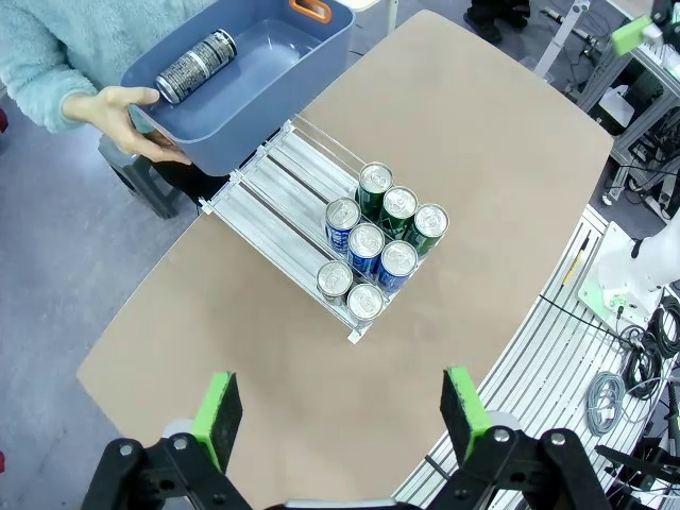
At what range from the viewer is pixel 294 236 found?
679mm

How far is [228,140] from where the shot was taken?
0.415 metres

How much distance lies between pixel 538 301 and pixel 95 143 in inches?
86.01

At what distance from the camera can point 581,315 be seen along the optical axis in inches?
30.85

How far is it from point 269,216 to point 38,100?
46.0 centimetres

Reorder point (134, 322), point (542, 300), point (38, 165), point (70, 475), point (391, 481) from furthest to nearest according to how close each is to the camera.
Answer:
point (38, 165) → point (70, 475) → point (542, 300) → point (134, 322) → point (391, 481)

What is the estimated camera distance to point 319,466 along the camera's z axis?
1.926 feet

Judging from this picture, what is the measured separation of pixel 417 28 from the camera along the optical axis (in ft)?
2.689

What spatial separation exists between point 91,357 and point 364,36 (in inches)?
80.80

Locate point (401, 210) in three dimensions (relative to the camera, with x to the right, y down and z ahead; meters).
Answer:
(0.085, -0.068, 0.545)

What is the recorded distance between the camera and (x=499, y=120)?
749 mm

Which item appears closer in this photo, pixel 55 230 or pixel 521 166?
pixel 521 166

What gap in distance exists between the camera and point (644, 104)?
4.815 ft

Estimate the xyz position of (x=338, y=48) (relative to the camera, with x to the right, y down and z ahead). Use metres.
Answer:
(-0.005, -0.272, 0.446)

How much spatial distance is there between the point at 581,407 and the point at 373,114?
816 millimetres

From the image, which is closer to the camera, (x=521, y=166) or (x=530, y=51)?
(x=521, y=166)

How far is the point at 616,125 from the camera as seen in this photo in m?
1.546

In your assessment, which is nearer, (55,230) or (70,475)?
(70,475)

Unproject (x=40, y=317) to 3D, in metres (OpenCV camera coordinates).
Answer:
(-1.528, 0.300, 1.494)

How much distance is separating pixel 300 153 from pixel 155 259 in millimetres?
1175

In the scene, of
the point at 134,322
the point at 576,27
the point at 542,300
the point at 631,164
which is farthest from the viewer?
the point at 576,27

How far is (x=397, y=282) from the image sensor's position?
0.552 meters

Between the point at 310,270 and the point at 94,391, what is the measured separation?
50.0cm
